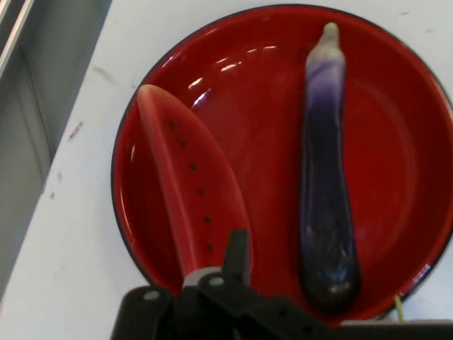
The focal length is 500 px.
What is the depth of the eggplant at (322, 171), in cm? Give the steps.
Physical size ≈ 18.4 cm
Opposite edges: (314, 48), (333, 311)
Apparent size = √((333 − 314)² + (311 − 48)²) = 264 px
Distance = focal length × physical size ÷ apparent size = 500 × 18.4 ÷ 264 = 34.8 cm
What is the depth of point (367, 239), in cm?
34.9
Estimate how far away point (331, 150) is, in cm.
33.9
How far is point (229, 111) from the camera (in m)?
0.394
